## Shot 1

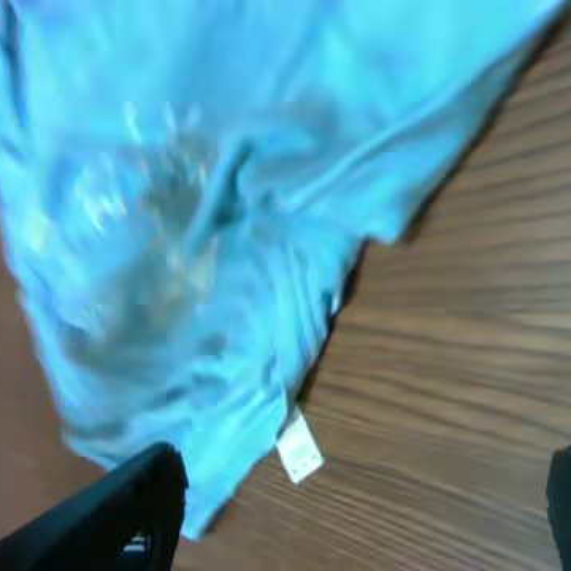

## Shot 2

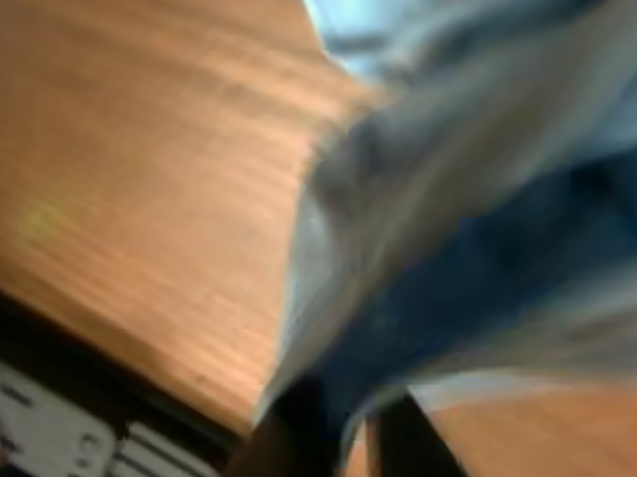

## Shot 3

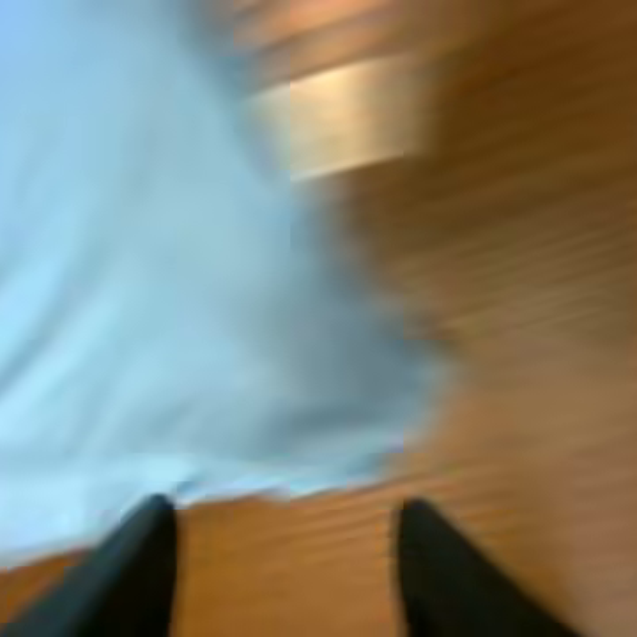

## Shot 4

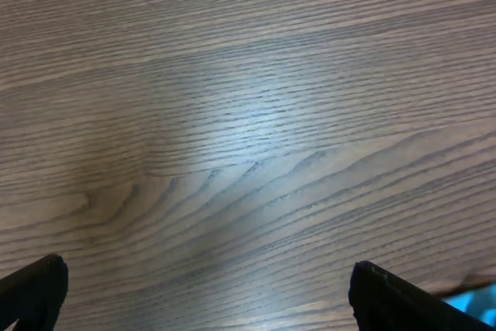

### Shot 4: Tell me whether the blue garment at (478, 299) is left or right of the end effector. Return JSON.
{"result": "right"}

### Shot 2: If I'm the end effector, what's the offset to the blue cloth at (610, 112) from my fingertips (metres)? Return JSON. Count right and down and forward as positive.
{"right_m": 0.064, "down_m": -0.033, "forward_m": 0.061}

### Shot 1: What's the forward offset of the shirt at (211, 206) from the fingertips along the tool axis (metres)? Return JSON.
{"result_m": 0.219}

